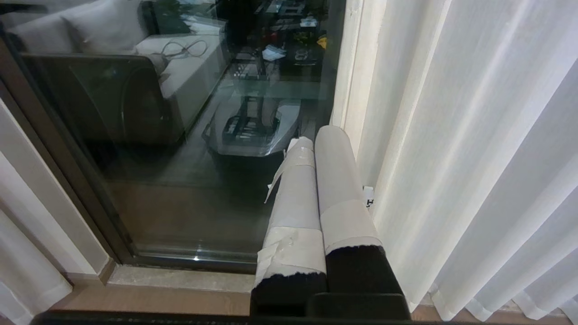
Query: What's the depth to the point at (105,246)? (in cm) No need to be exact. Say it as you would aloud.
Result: one hundred fourteen centimetres
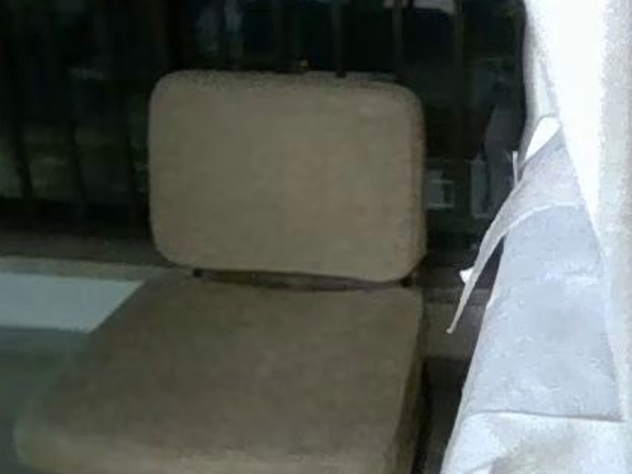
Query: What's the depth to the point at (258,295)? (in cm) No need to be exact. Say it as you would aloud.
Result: one hundred eighty-eight centimetres
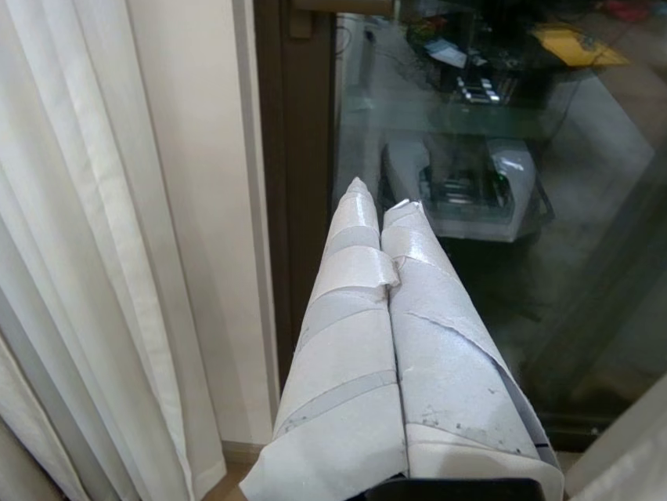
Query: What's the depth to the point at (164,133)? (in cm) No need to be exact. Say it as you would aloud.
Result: sixty-five centimetres
